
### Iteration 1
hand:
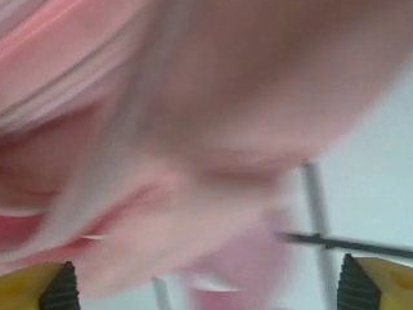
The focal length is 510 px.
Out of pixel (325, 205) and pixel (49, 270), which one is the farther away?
pixel (325, 205)

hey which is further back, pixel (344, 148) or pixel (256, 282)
pixel (256, 282)

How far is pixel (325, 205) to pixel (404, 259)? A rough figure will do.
3 cm


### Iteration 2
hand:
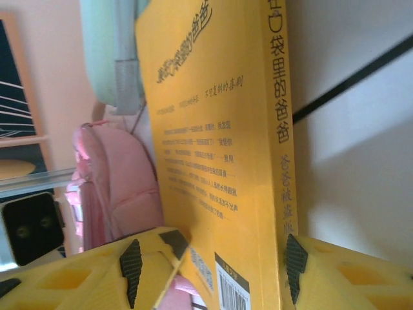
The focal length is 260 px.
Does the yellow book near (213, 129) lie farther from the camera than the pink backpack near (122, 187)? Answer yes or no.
no

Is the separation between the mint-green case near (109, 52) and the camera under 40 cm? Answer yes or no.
yes

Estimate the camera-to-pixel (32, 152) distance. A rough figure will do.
60 cm

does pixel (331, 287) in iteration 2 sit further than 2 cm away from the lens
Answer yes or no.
yes


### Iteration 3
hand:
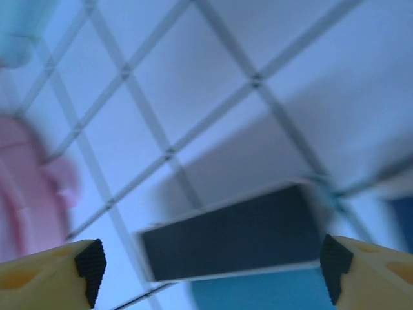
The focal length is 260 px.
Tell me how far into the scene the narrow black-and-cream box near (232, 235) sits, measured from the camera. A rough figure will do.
14 cm

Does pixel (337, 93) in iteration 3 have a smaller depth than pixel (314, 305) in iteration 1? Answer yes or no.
yes

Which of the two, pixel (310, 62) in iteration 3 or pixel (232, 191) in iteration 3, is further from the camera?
pixel (232, 191) in iteration 3


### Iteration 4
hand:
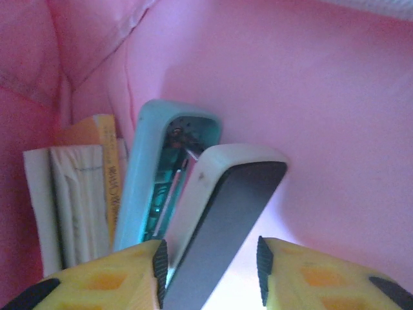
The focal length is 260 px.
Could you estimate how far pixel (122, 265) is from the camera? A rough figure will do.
7 cm


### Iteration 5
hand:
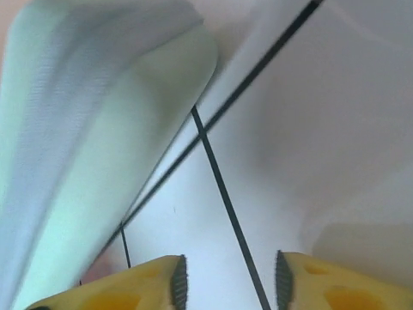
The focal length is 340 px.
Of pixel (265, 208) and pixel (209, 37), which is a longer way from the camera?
pixel (209, 37)


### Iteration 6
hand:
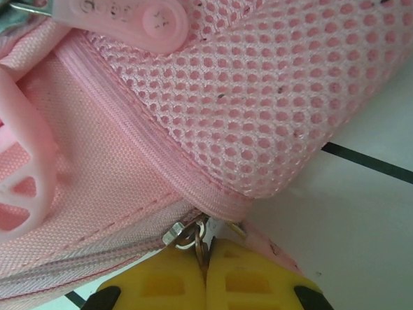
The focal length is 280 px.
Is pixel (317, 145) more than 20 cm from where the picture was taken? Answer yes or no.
no

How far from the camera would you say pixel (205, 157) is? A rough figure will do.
8 cm

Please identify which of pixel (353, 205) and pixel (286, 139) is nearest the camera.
pixel (286, 139)

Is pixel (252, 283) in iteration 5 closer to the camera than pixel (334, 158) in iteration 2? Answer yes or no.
no

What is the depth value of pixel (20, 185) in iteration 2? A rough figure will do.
71 cm

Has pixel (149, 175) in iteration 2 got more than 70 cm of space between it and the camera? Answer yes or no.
no

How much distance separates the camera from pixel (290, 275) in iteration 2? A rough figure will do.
9 cm

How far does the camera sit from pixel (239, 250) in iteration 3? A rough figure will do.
14 cm

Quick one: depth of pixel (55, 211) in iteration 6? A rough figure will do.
8 cm

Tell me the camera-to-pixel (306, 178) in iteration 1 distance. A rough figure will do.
17 cm

